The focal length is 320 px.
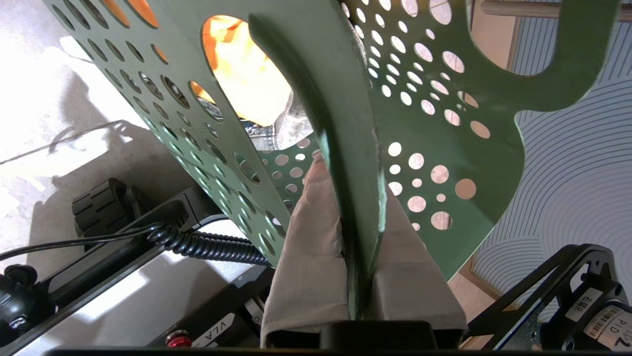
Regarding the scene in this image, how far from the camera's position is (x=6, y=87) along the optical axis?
0.41m

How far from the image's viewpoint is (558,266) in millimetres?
381

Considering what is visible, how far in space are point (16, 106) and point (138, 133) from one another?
147 millimetres

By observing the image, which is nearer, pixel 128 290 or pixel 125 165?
pixel 128 290

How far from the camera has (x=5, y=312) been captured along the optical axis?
277 mm

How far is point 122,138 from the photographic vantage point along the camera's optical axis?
1.614 feet

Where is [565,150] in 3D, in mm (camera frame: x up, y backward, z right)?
(70, -667, 530)

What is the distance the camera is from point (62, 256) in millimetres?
473

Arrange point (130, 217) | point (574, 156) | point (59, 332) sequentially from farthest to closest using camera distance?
point (574, 156), point (130, 217), point (59, 332)

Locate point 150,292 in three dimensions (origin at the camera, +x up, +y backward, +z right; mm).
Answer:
(-109, -315, -165)

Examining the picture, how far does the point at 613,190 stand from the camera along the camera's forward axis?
2.046 ft

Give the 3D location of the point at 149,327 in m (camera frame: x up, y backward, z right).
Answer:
(-0.153, -0.336, -0.178)

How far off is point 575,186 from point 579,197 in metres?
0.03

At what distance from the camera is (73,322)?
0.935ft

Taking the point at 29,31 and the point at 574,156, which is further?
the point at 574,156

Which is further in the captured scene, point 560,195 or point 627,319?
point 560,195

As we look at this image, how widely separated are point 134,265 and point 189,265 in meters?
0.05

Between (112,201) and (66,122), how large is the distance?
0.539 feet

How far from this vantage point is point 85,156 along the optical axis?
473 mm

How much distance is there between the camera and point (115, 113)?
1.599ft

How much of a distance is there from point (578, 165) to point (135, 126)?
850 mm

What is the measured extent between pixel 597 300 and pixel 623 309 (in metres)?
0.02

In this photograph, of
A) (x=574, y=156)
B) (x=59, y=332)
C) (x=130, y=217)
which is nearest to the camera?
(x=59, y=332)
